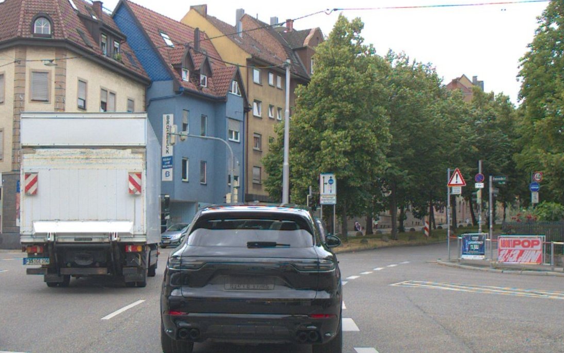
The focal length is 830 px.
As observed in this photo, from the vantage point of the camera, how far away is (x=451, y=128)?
5533 cm

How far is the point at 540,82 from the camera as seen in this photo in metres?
52.5

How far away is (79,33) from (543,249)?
101ft

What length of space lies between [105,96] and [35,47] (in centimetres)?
674

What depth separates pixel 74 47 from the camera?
48820 millimetres

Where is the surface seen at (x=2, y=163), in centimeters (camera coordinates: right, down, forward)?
(-1638, -77, 4791)

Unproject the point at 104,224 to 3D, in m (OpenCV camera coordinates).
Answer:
(-3.50, 0.89, 16.18)

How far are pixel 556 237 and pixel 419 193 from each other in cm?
2537

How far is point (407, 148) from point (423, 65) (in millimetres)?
7484

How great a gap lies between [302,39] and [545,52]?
101 feet

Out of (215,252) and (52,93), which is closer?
(215,252)

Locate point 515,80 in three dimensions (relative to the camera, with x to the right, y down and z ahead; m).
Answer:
(14.94, -5.83, 55.06)

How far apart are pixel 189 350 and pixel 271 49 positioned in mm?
69922

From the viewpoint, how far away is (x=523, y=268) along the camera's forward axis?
29.0 m

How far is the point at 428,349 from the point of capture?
9976mm

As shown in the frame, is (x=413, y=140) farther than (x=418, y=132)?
No

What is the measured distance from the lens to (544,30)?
5725 cm

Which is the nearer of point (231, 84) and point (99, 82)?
point (99, 82)

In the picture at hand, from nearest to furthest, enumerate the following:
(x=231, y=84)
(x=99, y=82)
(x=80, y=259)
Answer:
(x=80, y=259), (x=99, y=82), (x=231, y=84)

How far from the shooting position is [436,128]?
52.3 meters

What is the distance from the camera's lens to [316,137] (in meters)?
47.0

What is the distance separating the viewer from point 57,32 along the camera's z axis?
4852cm

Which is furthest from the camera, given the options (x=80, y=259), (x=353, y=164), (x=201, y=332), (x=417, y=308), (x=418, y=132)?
(x=418, y=132)
